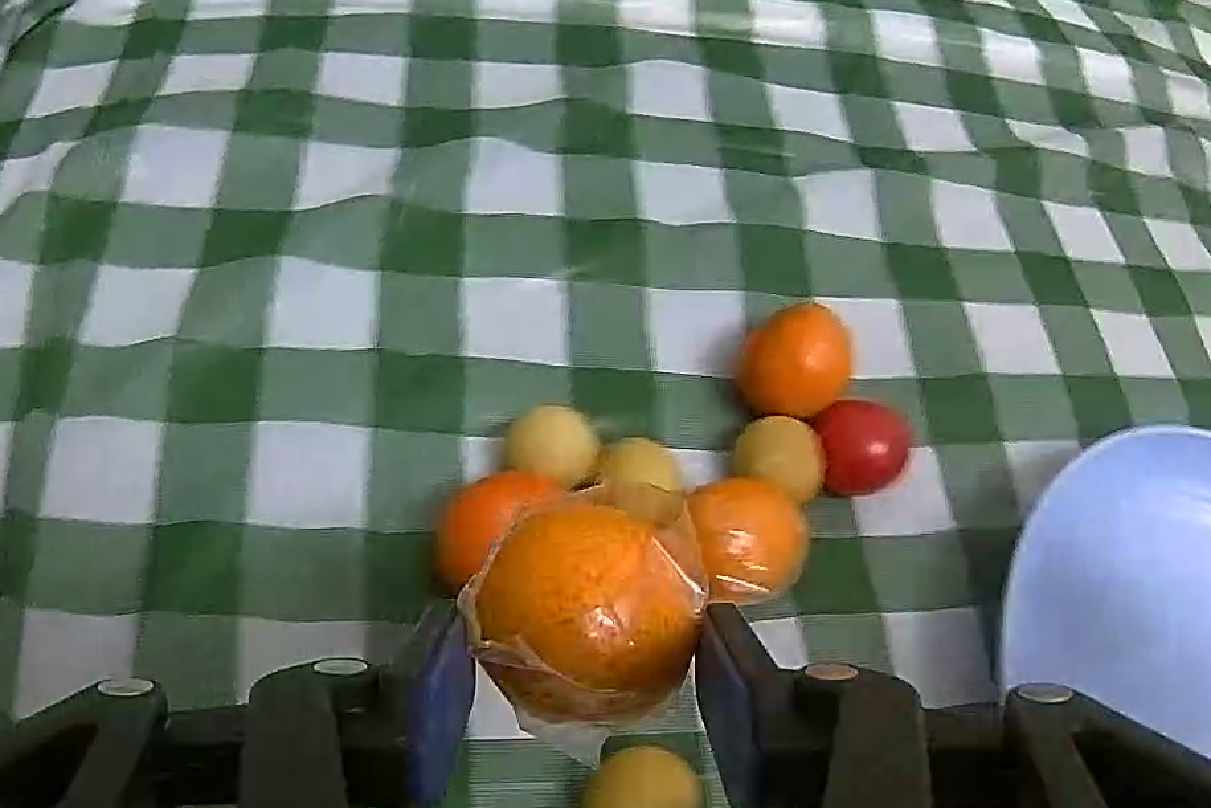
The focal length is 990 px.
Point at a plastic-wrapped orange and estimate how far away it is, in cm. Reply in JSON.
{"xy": [584, 606], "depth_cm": 14.3}
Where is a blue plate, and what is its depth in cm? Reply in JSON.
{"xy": [1186, 582], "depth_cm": 29.6}
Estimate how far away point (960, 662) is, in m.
0.28
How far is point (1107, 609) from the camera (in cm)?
28.6
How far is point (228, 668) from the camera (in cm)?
23.4
